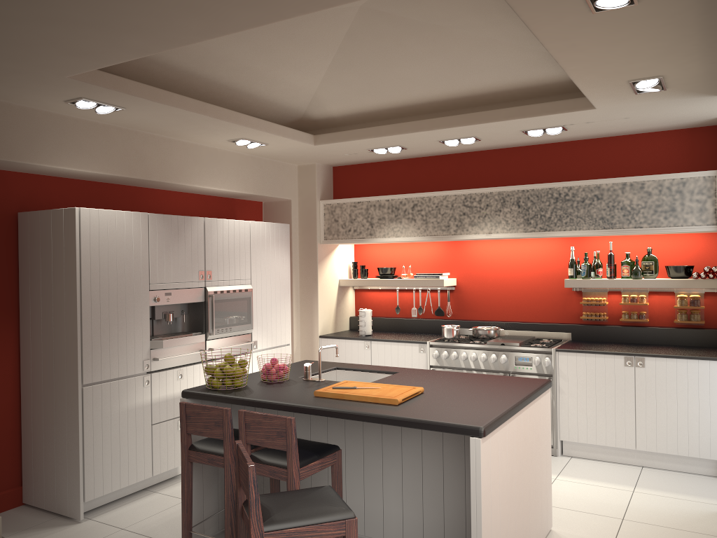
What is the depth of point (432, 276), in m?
7.094
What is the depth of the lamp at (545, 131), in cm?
553.7
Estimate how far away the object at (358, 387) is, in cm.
383.7
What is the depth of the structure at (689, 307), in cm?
590.4
